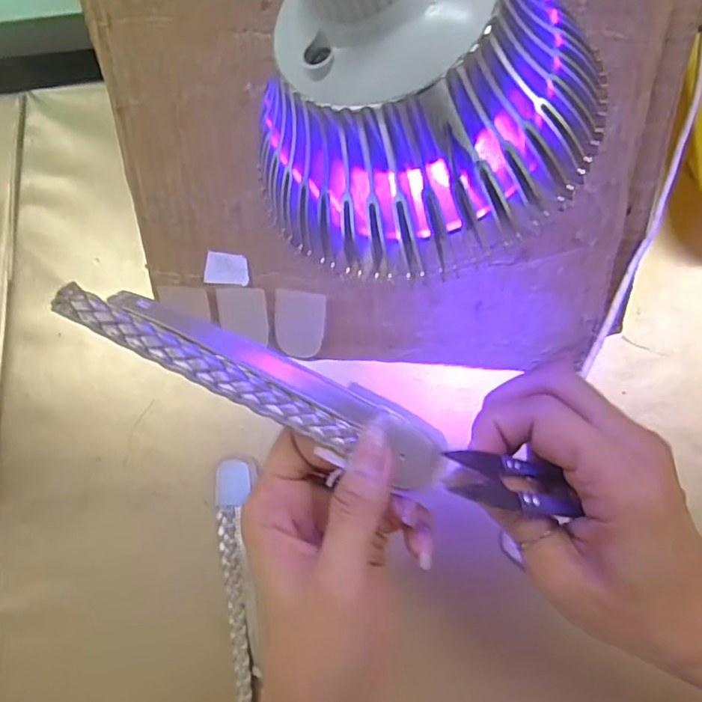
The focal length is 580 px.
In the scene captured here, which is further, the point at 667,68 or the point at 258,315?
the point at 258,315

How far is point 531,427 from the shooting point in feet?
0.672

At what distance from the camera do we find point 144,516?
15.70 inches

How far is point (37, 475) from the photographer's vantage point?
1.335ft

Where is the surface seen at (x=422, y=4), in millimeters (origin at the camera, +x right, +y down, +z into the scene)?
(14, -66, 110)

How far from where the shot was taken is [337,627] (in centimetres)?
20.4

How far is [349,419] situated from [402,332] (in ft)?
0.513

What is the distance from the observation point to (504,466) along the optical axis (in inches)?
8.28

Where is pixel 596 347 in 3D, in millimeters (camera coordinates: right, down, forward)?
(137, -2, 325)

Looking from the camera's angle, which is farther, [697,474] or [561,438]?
[697,474]

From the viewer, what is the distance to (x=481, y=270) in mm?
353

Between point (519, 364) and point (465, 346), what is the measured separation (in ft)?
0.118

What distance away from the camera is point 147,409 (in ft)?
1.315

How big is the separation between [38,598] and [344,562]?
0.301 metres

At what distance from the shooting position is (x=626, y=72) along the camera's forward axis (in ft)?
0.932

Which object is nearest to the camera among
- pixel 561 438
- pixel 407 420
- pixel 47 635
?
pixel 561 438

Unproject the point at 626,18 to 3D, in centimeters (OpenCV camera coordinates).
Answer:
(13.0, -15.7, 27.3)

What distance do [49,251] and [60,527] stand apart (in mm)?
201

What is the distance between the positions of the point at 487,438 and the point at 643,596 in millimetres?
73

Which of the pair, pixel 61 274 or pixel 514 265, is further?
pixel 61 274

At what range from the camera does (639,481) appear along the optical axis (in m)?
0.192

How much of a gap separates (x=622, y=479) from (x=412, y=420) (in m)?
0.076

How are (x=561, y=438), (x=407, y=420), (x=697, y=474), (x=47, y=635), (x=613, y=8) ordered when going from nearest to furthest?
1. (x=561, y=438)
2. (x=407, y=420)
3. (x=613, y=8)
4. (x=697, y=474)
5. (x=47, y=635)
